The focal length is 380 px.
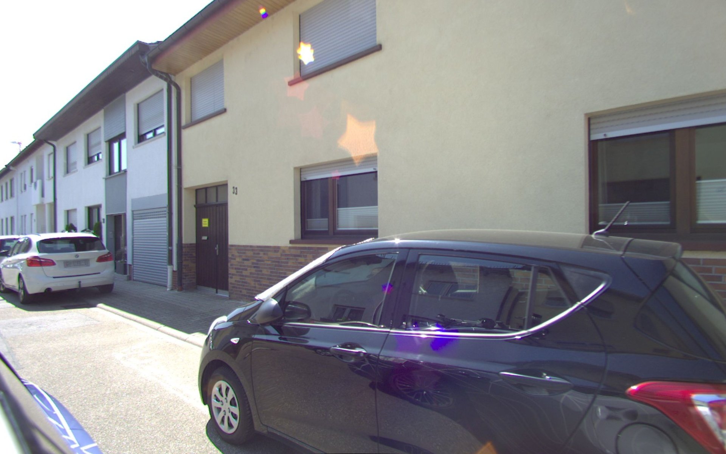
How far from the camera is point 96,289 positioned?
9419mm

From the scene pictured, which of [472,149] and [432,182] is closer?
[472,149]

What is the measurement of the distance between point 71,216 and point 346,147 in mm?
17039

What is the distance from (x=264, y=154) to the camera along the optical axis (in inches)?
288

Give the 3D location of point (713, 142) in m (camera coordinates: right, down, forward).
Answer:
(5.71, -1.30, 6.04)

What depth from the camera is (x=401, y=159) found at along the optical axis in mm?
5196

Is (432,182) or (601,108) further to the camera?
(432,182)

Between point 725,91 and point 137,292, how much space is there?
11522mm

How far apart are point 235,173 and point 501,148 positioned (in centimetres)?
561

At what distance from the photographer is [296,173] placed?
22.2 feet

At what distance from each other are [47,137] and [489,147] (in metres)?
20.5

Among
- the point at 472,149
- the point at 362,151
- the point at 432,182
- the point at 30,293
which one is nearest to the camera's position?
the point at 472,149

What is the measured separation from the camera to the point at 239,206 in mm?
7914

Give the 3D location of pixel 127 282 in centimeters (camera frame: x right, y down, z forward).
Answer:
(-728, 173, 1192)

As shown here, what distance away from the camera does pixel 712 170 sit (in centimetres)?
604

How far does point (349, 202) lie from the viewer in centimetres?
985

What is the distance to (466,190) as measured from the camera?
4627 millimetres

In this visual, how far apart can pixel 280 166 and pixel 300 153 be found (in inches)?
22.9

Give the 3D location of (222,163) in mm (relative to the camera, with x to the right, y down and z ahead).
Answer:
(-2949, -1333, 8279)

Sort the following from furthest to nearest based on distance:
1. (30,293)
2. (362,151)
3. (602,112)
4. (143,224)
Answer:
(143,224), (30,293), (362,151), (602,112)

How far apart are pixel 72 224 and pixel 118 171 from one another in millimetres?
6975

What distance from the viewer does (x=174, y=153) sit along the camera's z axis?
9859 mm
